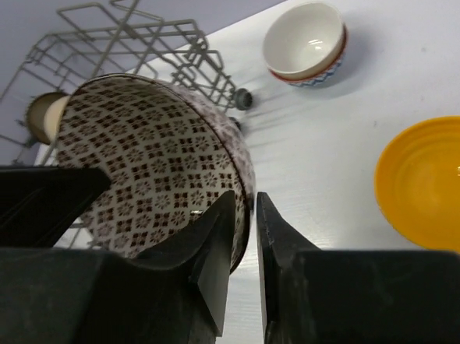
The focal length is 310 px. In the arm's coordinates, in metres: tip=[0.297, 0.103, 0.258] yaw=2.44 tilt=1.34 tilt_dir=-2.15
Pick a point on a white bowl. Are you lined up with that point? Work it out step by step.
White bowl: pixel (302, 43)
Going straight down, the gripper lands at: (357, 258)
Error right in the image ≈ -0.031 m
Error up in the image ≈ 0.310 m
Image right, in the arm's axes = (cos(yaw), sin(yaw)) = (cos(2.44), sin(2.44)) = (-0.764, 0.645)
Image up, in the arm's axes = (-sin(yaw), cos(yaw)) = (-0.645, -0.764)
Move = error right · image right + error up · image up = -0.031 · (-0.764, 0.645) + 0.310 · (-0.645, -0.764) = (-0.176, -0.257) m
Goal = tip + move = (0.297, 0.103) + (-0.176, -0.257) = (0.121, -0.154) m
Distance to move = √((-0.176)² + (-0.257)²) = 0.311 m
Lined up (within 0.02 m)? 0.311 ≥ 0.02, so no
